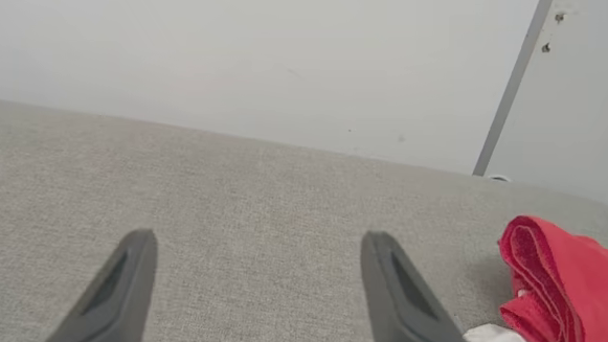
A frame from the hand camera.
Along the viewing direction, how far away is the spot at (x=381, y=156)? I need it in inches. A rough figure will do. 27 inches.
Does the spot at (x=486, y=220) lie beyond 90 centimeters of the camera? No.
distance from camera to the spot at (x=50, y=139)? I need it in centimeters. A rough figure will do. 39 centimeters.
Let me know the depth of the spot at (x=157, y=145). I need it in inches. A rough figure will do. 16 inches.
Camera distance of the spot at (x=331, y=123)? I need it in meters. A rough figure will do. 0.67 meters.
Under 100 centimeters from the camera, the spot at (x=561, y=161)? Yes.
